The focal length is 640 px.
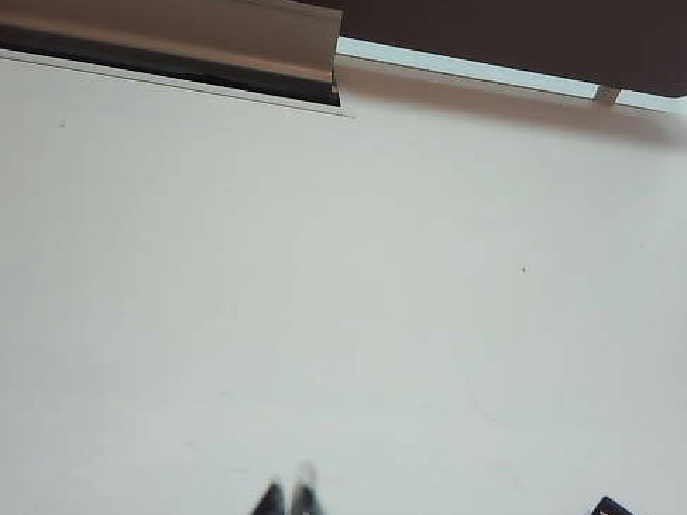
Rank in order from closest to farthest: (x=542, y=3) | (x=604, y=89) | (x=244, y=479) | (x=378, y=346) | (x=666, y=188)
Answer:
1. (x=244, y=479)
2. (x=378, y=346)
3. (x=666, y=188)
4. (x=542, y=3)
5. (x=604, y=89)

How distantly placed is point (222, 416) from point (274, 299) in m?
0.081

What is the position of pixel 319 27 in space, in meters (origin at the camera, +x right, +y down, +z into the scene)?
(-0.023, -0.216, 0.602)

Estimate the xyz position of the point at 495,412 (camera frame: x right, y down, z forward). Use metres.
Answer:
(0.071, 0.072, 0.298)

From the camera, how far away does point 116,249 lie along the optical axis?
13.31 inches

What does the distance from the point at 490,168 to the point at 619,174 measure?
0.133 m

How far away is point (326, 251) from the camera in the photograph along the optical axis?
1.231 feet

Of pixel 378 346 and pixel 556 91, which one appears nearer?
pixel 378 346

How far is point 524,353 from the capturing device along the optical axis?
337mm

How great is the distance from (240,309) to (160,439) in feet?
0.279

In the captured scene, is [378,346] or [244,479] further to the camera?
[378,346]

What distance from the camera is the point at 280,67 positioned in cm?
60.4

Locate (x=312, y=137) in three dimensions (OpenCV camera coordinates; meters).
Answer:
(-0.024, -0.093, 0.498)

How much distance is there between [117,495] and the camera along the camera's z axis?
227 millimetres

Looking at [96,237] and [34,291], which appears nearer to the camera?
[34,291]

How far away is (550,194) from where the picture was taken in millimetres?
503

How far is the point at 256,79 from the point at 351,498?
1.365ft

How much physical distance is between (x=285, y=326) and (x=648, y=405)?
0.613ft

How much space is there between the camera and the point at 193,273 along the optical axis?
33.4 cm

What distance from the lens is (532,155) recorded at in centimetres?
55.8

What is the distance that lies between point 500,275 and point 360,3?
355 millimetres

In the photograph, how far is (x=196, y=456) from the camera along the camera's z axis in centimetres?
24.6

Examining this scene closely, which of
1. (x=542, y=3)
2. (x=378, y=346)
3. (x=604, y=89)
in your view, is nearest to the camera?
(x=378, y=346)
